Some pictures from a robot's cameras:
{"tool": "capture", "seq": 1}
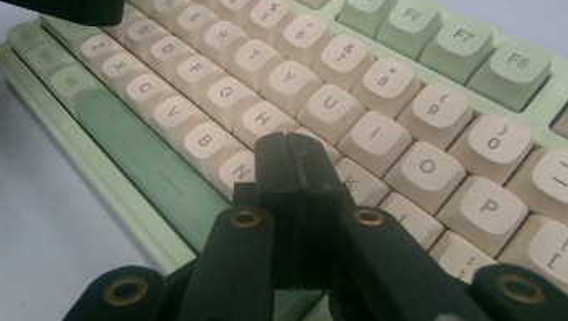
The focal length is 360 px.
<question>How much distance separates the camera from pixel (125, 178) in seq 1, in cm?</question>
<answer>12.4 cm.</answer>
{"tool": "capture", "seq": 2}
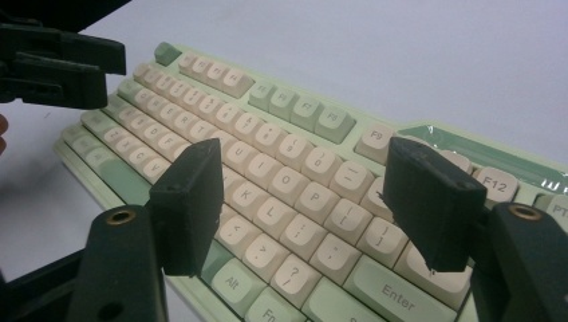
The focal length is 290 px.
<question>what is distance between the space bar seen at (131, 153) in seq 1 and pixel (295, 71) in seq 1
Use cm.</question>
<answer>6.7 cm.</answer>
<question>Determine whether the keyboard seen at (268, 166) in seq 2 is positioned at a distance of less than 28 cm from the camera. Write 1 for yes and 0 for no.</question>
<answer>1</answer>
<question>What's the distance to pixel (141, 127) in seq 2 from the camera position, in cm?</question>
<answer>21.3 cm.</answer>
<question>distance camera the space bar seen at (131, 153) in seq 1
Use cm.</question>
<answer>12.5 cm.</answer>
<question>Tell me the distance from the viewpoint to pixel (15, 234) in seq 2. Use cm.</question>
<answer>21.5 cm.</answer>
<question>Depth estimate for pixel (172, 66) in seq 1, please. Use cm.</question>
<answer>14.3 cm.</answer>
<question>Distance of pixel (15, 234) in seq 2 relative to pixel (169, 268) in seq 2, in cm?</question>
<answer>22.2 cm.</answer>
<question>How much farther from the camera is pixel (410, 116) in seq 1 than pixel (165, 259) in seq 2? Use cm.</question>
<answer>4.3 cm.</answer>
